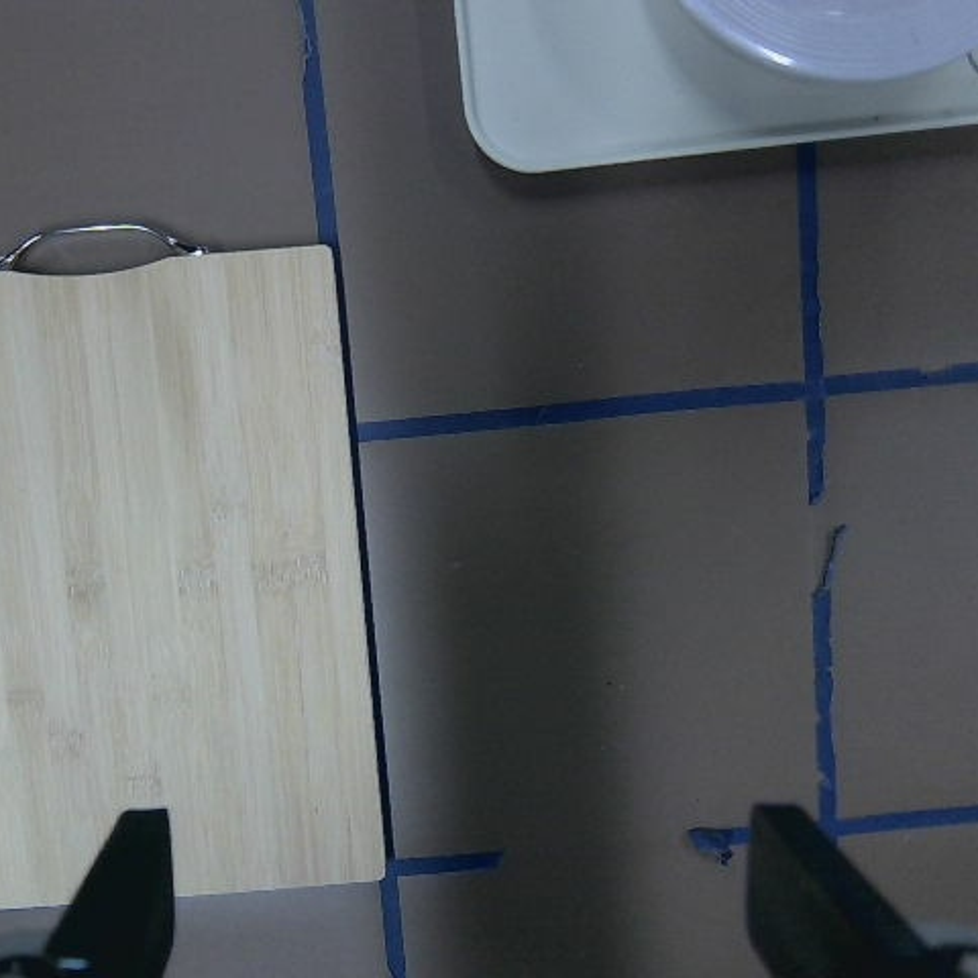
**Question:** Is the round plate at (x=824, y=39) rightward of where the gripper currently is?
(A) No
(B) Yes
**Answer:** (B) Yes

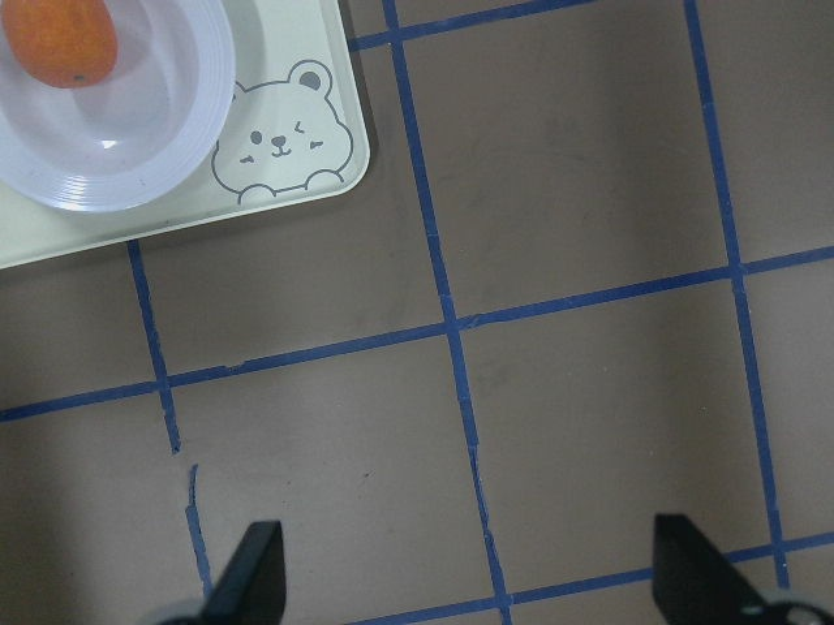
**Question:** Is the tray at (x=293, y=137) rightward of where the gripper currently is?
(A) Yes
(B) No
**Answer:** (B) No

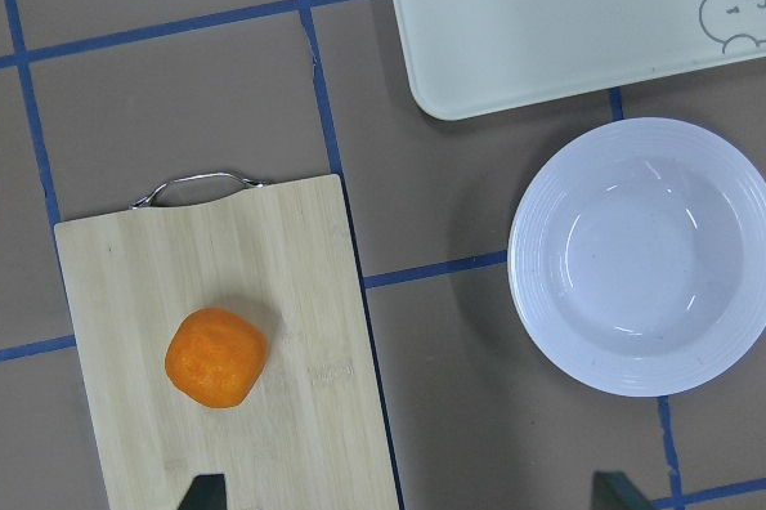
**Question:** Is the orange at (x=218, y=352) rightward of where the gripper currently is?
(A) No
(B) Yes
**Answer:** (A) No

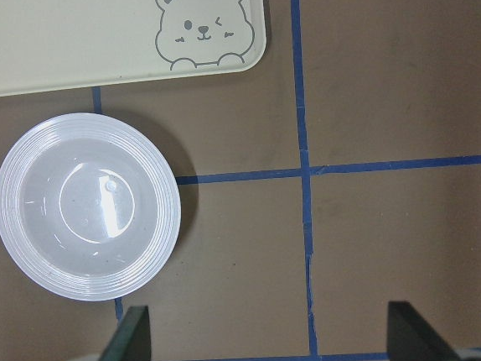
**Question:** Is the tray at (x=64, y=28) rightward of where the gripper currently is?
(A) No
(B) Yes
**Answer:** (A) No

